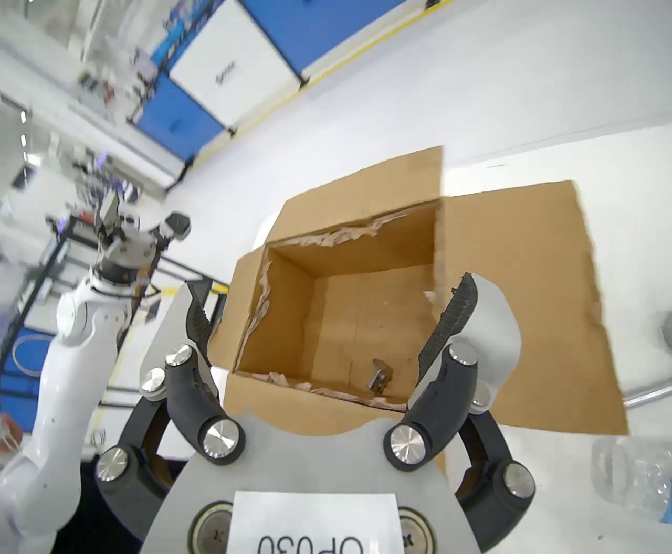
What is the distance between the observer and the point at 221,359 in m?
0.447

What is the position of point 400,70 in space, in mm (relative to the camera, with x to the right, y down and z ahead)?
(638, -1547, 1810)

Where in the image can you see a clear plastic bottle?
(629, 480)

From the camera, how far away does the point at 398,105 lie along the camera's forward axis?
165.9 cm

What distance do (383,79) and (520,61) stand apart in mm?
999

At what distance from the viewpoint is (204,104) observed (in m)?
3.313

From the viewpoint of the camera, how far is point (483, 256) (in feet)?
0.816

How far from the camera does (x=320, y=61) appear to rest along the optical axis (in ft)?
8.484

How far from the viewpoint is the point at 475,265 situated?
9.80 inches

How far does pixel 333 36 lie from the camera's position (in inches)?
92.13

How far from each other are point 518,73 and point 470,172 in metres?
1.343

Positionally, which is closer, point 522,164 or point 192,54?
point 522,164

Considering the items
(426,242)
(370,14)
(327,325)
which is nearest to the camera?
(426,242)

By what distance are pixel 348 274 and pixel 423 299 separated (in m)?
0.167

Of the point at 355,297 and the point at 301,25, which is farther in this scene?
the point at 301,25

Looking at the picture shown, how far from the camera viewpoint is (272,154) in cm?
254.2

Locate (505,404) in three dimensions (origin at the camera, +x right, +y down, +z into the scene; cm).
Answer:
(16.5, 11.5, 20.7)

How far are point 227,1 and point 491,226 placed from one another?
3.362 meters
